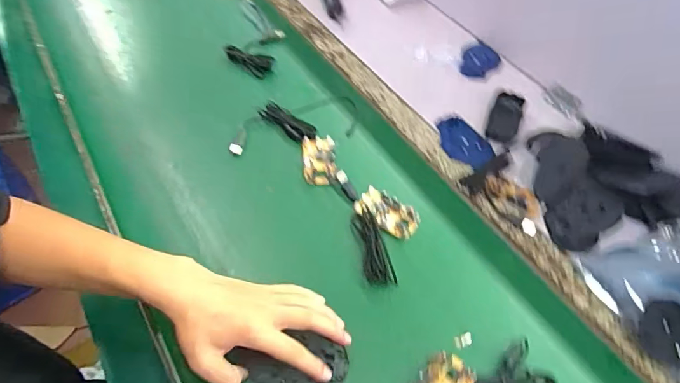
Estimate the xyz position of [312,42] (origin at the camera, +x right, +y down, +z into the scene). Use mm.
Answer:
(-49, -277, 791)

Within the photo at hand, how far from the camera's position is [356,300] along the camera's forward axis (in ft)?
1.633

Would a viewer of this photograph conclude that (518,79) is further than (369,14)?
No

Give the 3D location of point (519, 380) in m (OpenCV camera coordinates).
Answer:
(0.185, 0.194, 0.431)

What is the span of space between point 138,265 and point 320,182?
0.254 meters

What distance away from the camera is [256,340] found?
1.318 ft

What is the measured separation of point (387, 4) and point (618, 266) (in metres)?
0.659

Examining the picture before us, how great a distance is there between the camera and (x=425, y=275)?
51.3cm

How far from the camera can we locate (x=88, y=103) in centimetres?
84.9

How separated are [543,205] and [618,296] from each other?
140 millimetres

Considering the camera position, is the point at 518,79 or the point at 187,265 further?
the point at 518,79

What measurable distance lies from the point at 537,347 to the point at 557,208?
0.198 metres

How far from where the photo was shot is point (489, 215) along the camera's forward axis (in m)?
0.564

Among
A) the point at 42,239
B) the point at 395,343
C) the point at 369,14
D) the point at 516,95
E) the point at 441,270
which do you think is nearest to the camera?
the point at 42,239

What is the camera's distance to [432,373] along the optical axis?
17.12 inches

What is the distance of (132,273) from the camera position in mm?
420

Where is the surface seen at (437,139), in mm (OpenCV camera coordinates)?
(152, -81, 650)

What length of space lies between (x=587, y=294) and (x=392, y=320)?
0.783 ft

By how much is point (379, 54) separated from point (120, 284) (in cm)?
58.7

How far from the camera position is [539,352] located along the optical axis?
17.57 inches

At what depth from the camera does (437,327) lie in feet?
1.561

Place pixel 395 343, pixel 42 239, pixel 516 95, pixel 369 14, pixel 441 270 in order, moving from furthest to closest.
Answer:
pixel 369 14, pixel 516 95, pixel 441 270, pixel 395 343, pixel 42 239

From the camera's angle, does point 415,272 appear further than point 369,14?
No
